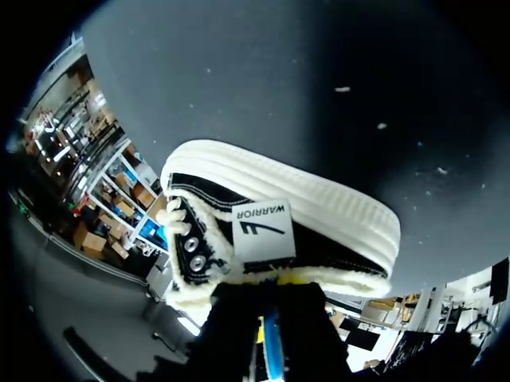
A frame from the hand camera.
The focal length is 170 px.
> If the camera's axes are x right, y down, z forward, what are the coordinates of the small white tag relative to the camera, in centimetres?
-0.1, 1.7, 9.5
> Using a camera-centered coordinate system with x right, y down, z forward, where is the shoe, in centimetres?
4.6, 1.6, 8.6
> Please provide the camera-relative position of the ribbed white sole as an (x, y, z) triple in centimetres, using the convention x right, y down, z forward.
3.7, 0.2, 9.4
